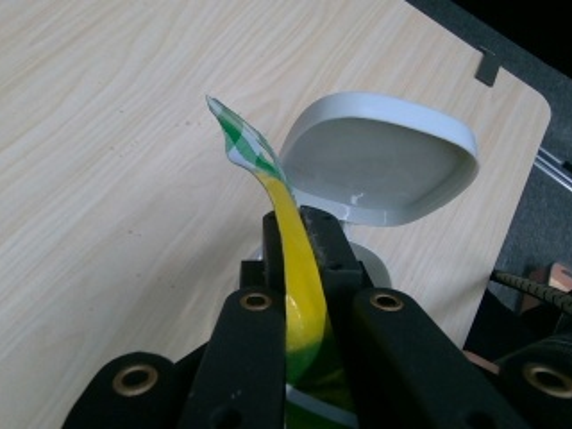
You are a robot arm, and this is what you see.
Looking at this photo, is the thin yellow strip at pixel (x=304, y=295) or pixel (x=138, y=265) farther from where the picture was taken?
It would be pixel (x=138, y=265).
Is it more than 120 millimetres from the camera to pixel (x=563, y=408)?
No
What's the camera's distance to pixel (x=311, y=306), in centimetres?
Close to 7.9 centimetres.
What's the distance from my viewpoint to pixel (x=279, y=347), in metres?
About 0.061 metres from the camera.
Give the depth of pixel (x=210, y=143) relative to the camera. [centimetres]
That's 31.0 centimetres.
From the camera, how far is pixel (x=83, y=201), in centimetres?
Roughly 26.9 centimetres from the viewpoint.
